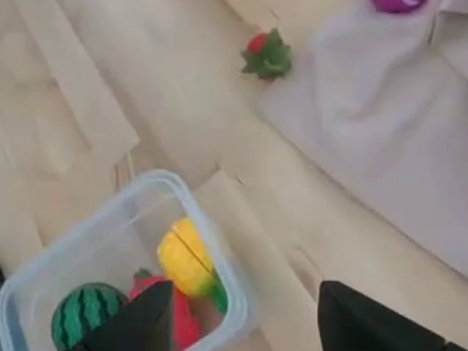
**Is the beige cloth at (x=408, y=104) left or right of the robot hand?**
Right.

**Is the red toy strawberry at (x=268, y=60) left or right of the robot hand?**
Right.

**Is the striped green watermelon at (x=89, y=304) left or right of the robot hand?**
Left.

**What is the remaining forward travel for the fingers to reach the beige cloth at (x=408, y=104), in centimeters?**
Approx. 24.3 cm.

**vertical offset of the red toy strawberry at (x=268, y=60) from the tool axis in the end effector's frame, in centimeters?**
4.1 cm up.

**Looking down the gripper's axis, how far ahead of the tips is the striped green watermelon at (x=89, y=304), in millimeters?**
Approx. 207 mm.

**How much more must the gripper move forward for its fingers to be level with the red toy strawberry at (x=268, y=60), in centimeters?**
Approx. 29.5 cm.

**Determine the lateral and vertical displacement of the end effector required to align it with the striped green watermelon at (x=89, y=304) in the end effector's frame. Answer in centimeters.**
9.8 cm left, 12.5 cm down.

